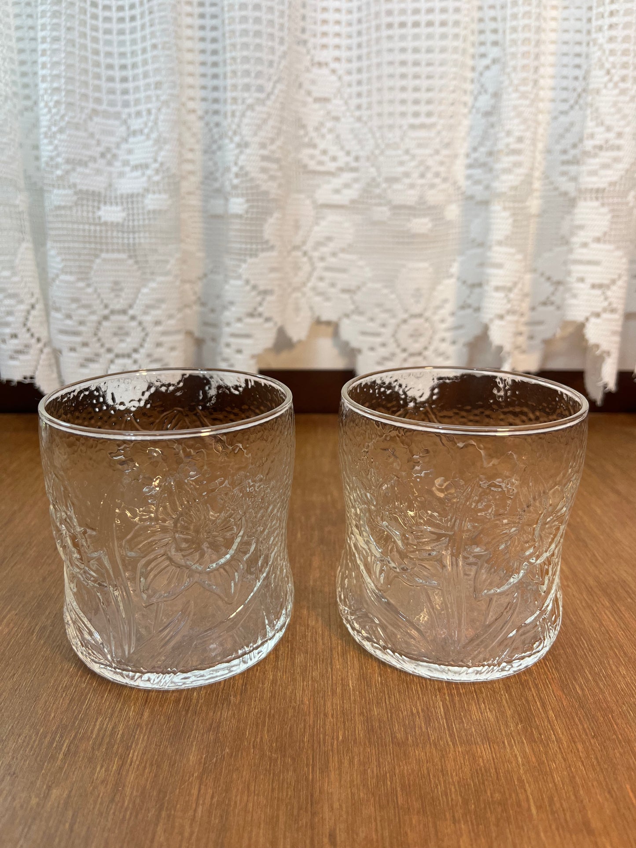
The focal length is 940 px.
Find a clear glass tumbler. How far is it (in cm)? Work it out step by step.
Pixel: (171, 522)
Opposite edges: (163, 371), (179, 687)
Apparent size = √((179 - 163)² + (687 - 371)²) = 316 px
Actual size ≈ 10.2 cm
Depth = focal length · actual size / apparent size = 940 · 10.2 / 316 = 30.3 cm
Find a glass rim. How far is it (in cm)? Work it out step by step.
Pixel: (164, 434)
Opposite edges: (37, 411), (292, 398)
Apparent size = √((292 - 37)² + (411 - 398)²) = 255 px
Actual size ≈ 7.8 cm
Depth = focal length · actual size / apparent size = 940 · 7.8 / 255 = 28.8 cm
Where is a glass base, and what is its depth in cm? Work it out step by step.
Pixel: (181, 677)
Opposite edges: (92, 670), (278, 641)
Apparent size = √((278 - 92)² + (670 - 641)²) = 188 px
Actual size ≈ 6.1 cm
Depth = focal length · actual size / apparent size = 940 · 6.1 / 188 = 30.5 cm
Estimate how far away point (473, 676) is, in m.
0.305
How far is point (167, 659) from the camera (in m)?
0.300
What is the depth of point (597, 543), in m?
0.403
